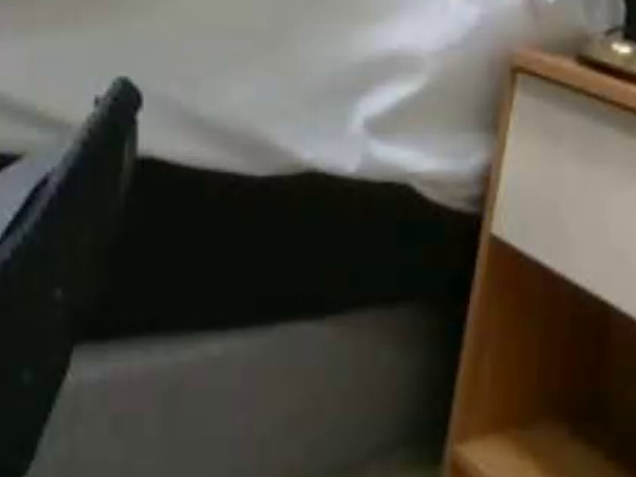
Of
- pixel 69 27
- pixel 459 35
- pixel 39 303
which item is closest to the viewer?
pixel 39 303

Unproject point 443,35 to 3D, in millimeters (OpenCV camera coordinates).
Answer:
(132, -160, 740)

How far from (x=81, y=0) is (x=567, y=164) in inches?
18.31

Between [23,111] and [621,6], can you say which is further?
[621,6]

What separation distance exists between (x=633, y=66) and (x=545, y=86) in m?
0.090

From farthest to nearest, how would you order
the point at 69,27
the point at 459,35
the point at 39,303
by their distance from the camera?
the point at 459,35 → the point at 69,27 → the point at 39,303

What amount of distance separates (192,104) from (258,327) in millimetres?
208

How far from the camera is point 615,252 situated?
683 millimetres

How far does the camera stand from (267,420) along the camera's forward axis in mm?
797

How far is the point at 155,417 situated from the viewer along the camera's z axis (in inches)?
28.16

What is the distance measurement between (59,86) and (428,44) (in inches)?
13.93

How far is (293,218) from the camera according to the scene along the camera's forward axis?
74.2 cm

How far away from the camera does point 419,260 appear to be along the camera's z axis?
2.818 ft

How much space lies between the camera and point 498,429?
2.887 ft

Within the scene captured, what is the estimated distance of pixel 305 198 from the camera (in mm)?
741

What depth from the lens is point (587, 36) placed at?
2.744 ft

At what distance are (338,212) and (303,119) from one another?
10.8 cm

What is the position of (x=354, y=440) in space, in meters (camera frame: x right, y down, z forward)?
(0.047, 0.177, 0.882)

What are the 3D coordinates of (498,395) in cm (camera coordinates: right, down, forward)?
(21.7, 13.9, 86.6)

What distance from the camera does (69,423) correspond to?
67.2cm

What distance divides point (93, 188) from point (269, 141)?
569mm

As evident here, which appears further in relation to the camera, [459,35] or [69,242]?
[459,35]

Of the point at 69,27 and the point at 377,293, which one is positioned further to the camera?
the point at 377,293
